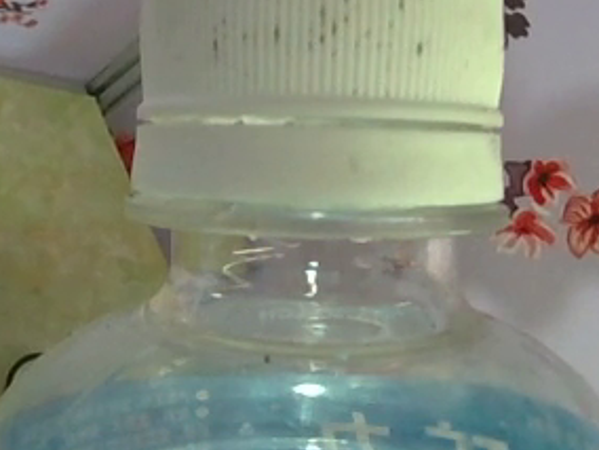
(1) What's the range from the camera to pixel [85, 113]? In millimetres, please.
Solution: 861
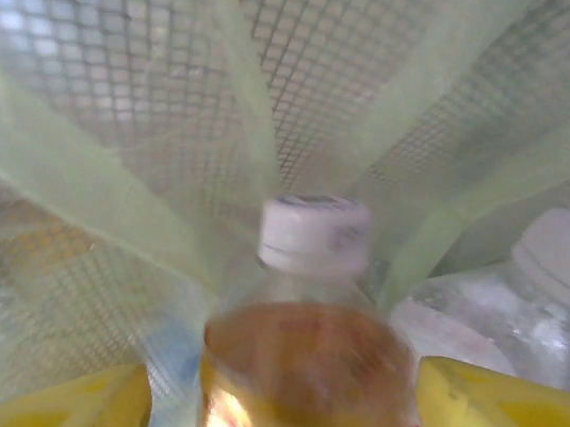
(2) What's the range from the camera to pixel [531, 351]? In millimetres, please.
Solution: 129
